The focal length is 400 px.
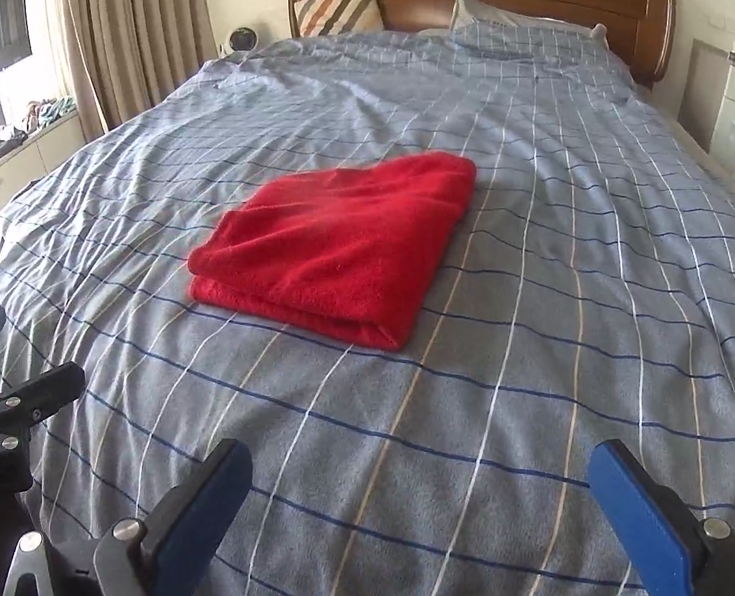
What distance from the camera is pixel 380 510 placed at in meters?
0.181

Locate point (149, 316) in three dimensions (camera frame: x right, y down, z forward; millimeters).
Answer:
(-185, 12, 301)

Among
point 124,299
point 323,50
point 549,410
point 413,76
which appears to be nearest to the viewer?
point 549,410

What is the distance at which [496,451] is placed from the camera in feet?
0.634

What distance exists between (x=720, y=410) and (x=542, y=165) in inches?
14.08

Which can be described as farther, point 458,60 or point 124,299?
point 458,60

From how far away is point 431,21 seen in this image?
57.94 inches

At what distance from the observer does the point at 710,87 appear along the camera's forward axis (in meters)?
1.031

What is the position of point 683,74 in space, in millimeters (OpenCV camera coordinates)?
(1442, -1129, 1232)

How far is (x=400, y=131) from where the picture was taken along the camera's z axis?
56.2 cm

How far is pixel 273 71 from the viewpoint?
1.062m

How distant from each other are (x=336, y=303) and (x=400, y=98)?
0.634 meters

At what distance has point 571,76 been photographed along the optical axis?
36.86 inches

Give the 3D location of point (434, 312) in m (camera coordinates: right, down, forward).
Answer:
(0.046, 0.010, 0.274)

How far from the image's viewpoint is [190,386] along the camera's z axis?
244 millimetres

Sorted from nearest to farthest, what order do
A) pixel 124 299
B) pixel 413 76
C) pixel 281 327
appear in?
pixel 281 327, pixel 124 299, pixel 413 76

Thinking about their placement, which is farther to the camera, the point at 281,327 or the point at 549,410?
the point at 281,327

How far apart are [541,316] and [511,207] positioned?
155 millimetres

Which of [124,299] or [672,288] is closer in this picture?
[672,288]

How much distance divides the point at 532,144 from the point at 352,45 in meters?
1.032

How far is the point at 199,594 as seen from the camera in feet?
0.567

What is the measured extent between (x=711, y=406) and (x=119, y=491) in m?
0.413

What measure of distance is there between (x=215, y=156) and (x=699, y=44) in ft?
6.626
